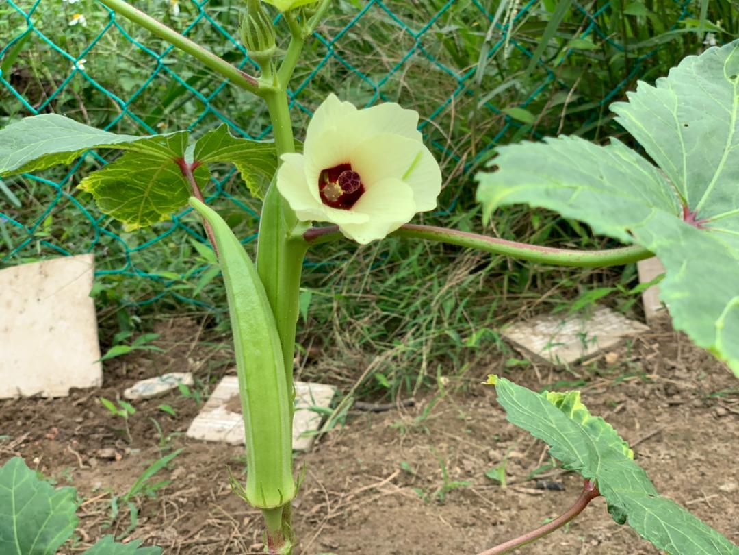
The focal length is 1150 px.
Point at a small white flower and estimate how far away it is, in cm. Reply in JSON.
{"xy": [361, 169], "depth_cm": 53.0}
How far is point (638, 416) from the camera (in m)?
1.068
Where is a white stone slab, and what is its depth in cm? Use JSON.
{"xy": [231, 420], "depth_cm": 113.6}
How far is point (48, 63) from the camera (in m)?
1.522
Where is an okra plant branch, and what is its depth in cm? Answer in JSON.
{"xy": [501, 247], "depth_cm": 51.1}
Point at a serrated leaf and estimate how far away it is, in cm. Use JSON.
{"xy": [144, 183], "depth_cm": 66.4}
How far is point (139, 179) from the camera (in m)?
0.659
